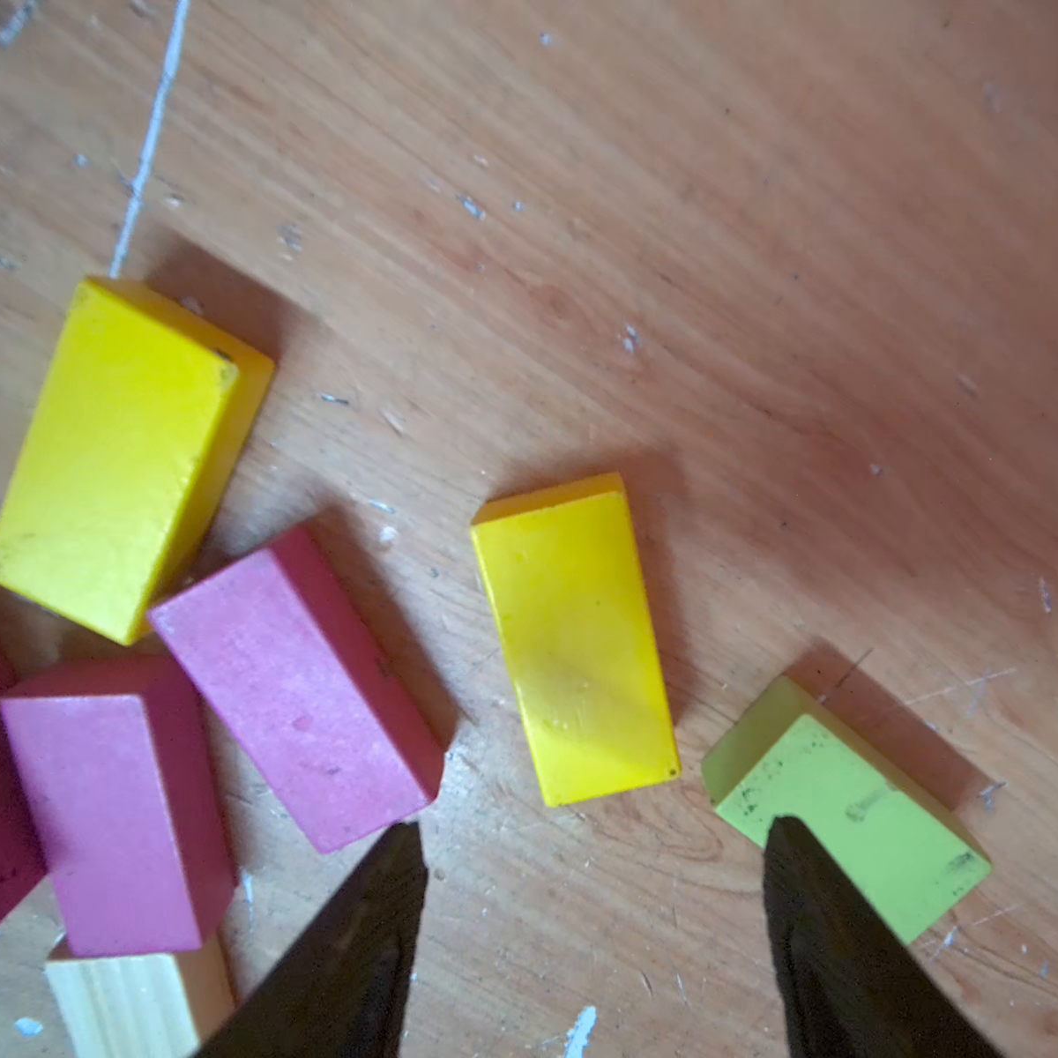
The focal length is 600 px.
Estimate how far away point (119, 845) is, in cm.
12.6
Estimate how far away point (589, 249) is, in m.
0.116
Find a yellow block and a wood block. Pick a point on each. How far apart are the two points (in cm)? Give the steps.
Yellow block: pixel (152, 387), depth ≈ 10.5 cm
Wood block: pixel (787, 765), depth ≈ 12.7 cm
Difference across the image ≈ 13.8 cm
Depth difference = 12.7 - 10.5 = 2.2 cm
Distance = sqrt(difference across the image^2 + depth difference^2) = sqrt(13.8^2 + 2.2^2) = 14.0 cm
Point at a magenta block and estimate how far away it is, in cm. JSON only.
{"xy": [271, 641], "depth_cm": 11.6}
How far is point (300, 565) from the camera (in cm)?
11.8
